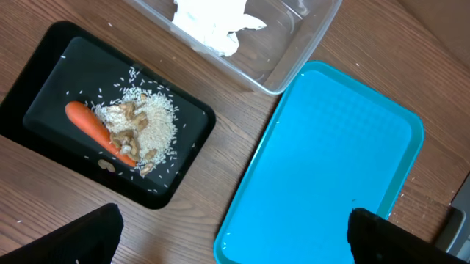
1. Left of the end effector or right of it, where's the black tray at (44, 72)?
Hmm, left.
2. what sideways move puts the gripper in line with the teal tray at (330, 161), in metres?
0.181 m right.
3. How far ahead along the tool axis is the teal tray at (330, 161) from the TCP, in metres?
That'd be 0.316 m.
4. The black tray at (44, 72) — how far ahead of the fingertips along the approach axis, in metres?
0.292 m ahead.
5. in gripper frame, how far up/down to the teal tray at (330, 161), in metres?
Move 0.179 m down.
